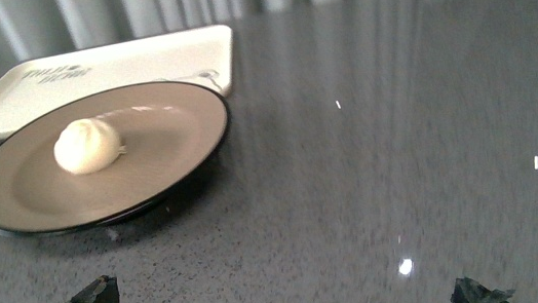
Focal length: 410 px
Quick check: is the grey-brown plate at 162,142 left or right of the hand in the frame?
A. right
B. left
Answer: B.
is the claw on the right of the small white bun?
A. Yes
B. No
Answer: A.
